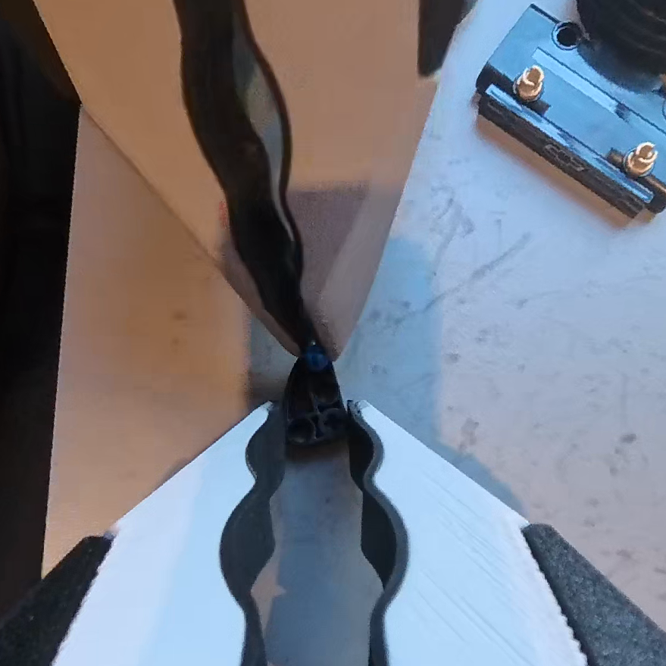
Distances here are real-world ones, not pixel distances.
distance pixel 548,53 to pixel 155,233: 10.7 cm
camera distance pixel 454,92 minus pixel 332,83: 7.8 cm
depth to pixel 155,233: 16.8 cm
camera-to-pixel 495,327 distance: 15.9 cm
measured distance pixel 454,92 to pixel 548,20: 2.6 cm
pixel 548,53 depth value: 17.0 cm
range pixel 332,83 to pixel 495,327: 8.0 cm
